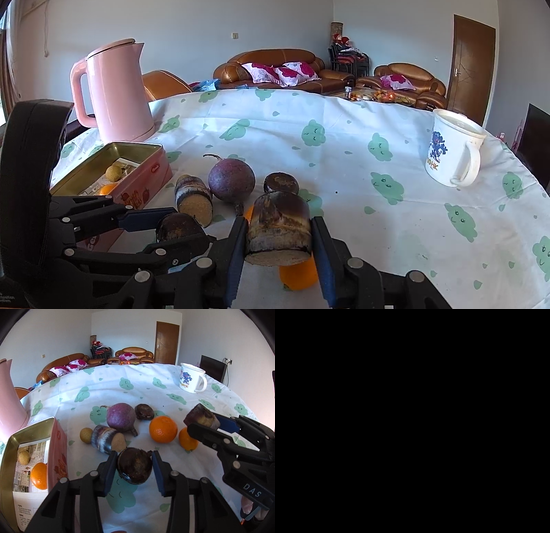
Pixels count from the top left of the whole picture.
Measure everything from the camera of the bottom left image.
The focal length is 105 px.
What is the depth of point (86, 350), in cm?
288.6
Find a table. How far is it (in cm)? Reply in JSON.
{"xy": [120, 381], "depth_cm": 33.3}
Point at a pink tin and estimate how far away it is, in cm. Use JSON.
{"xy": [56, 446], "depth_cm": 11.7}
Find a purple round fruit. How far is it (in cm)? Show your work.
Position in the image: (120, 416)
Endpoints: (106, 420), (135, 419)
Size in pixels = sqrt((135 - 106)^2 + (420 - 419)^2) = 29 px
Physical size: about 4.6 cm
Distance from the camera = focal length * physical size / size in pixels = 105 * 4.6 / 29 = 16.7 cm
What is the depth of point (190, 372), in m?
0.286
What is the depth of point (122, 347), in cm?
322.8
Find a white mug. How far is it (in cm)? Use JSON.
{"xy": [191, 377], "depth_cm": 29.6}
